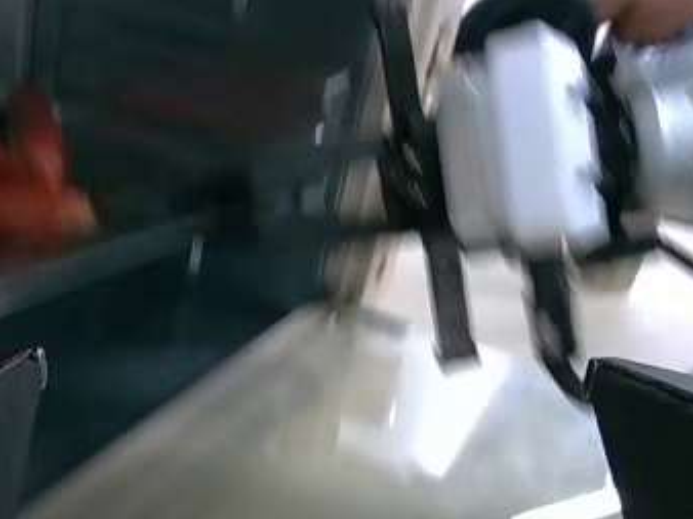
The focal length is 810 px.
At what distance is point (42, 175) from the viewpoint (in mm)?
256

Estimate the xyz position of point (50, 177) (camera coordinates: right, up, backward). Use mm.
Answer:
(-96, 27, -256)

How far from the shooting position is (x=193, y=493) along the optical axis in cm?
24.8

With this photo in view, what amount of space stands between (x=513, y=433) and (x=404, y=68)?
147mm

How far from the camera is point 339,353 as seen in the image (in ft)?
1.171

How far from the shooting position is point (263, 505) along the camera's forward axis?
0.821 feet

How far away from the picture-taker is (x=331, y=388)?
328 millimetres

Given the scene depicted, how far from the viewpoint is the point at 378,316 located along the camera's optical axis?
39.9 cm

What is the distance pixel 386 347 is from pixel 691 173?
0.540 ft

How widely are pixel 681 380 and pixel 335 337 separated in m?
0.285

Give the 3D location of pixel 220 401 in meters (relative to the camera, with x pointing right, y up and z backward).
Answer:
(-0.048, -0.054, -0.301)

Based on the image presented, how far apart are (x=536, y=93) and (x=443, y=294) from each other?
0.257 feet

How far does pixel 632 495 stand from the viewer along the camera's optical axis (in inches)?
3.63

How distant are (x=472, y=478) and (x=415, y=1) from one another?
0.186m

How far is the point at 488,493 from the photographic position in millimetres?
281

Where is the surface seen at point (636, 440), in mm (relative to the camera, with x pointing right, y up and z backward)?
(32, -20, -92)

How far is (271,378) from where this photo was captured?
12.80 inches
